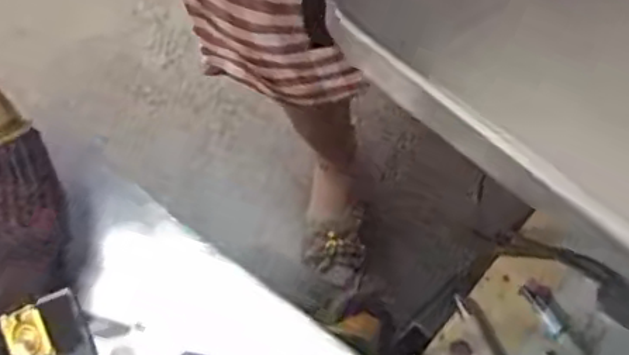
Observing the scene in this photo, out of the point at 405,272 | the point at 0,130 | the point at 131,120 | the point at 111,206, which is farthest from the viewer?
the point at 131,120

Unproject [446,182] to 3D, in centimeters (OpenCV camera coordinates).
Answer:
(20.6, 0.8, 123.1)

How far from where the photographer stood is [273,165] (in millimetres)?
1257

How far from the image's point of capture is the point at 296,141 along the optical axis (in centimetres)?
126.1

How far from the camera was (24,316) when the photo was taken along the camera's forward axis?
0.404m

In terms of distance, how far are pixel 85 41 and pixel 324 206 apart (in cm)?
49.6

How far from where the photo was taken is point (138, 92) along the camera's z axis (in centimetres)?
132.2

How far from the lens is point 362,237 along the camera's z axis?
117.8 cm

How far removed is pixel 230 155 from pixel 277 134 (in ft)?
0.279

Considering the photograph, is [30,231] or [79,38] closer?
[30,231]

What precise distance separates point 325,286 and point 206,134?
0.333 metres

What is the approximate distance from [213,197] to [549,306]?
0.781 meters

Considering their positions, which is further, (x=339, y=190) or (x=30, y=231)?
(x=339, y=190)

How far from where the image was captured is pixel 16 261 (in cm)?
47.4

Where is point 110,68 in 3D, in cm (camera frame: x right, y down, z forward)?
(-34.2, -18.3, 132.1)

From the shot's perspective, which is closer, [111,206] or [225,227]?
[111,206]

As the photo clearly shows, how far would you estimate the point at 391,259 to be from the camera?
1.182 m

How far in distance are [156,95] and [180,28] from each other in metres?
0.124

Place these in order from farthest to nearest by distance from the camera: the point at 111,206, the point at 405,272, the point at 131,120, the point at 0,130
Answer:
the point at 131,120
the point at 405,272
the point at 111,206
the point at 0,130

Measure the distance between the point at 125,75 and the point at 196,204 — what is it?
26.0 cm

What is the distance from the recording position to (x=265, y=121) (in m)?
1.290

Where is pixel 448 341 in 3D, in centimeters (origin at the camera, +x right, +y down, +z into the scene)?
(9.2, 11.3, 54.7)

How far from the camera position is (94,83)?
1.306 metres
